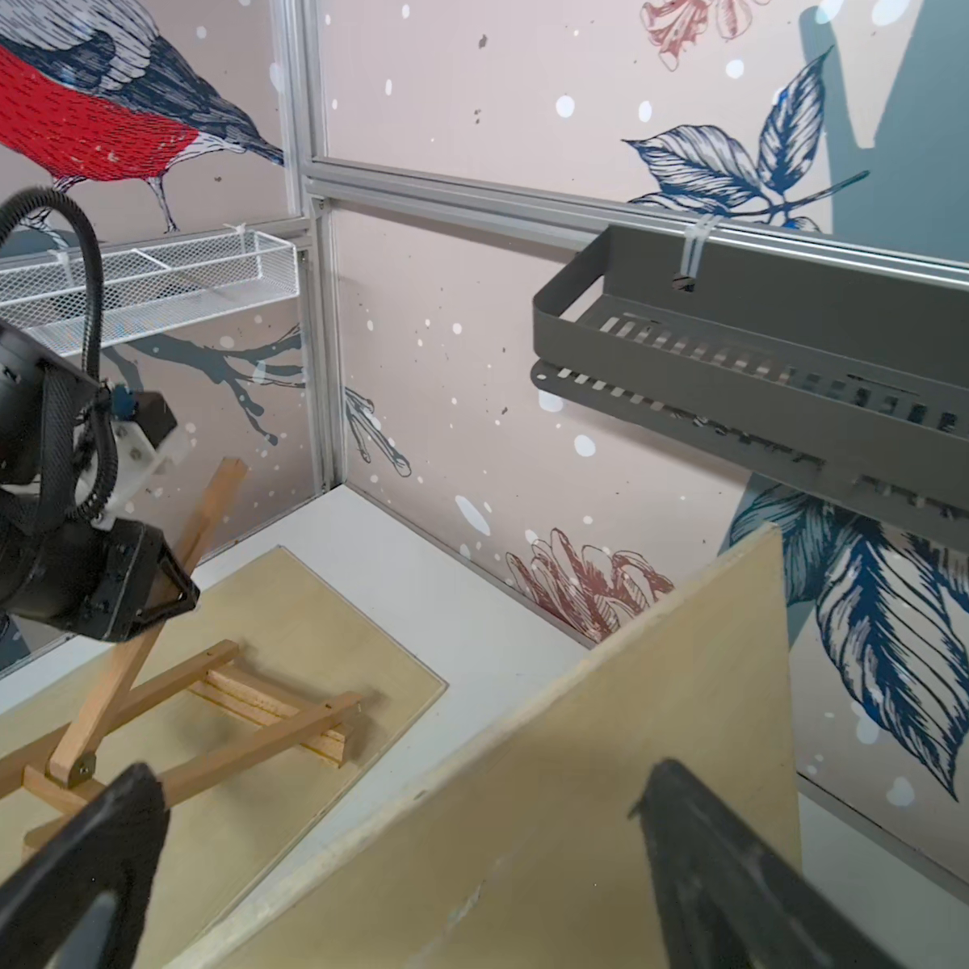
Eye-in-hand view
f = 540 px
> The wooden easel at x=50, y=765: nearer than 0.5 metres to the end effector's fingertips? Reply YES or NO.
YES
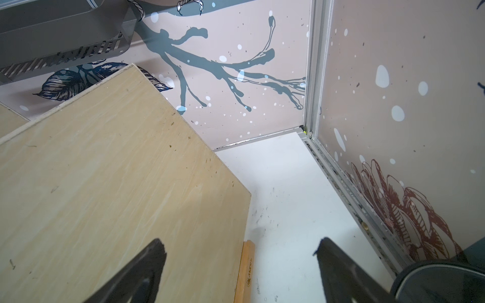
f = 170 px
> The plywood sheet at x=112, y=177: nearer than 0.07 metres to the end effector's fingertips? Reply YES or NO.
NO
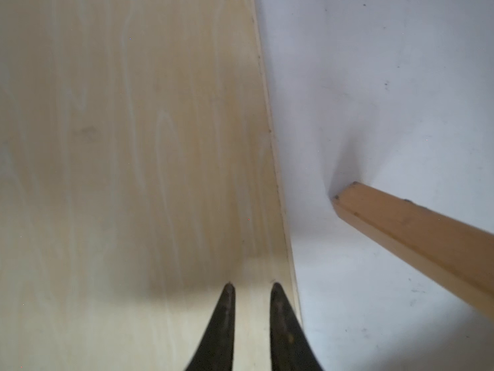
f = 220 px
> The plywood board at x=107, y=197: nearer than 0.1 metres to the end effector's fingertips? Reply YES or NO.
YES
